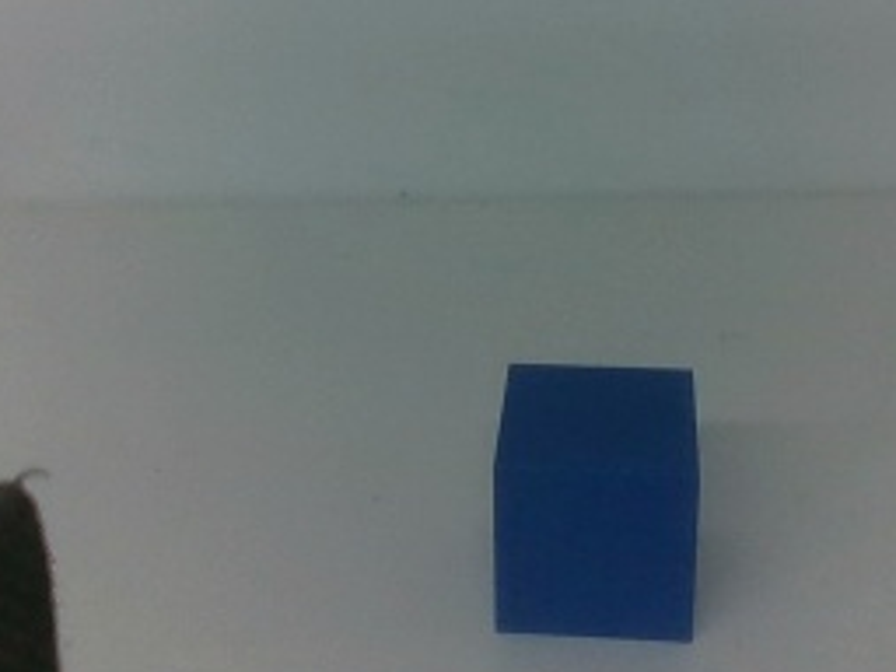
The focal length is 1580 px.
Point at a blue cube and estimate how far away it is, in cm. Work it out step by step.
Position in the image: (600, 421)
Edge pixels: (591, 633), (600, 368)
Size in the image = sqrt((600 - 591)^2 + (633 - 368)^2) = 265 px
True size ≈ 6.8 cm
Depth = focal length * true size / size in the image = 1580 * 6.8 / 265 = 40.5 cm
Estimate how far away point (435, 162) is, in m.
0.64
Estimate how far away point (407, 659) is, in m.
0.40
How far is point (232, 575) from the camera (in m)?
0.43
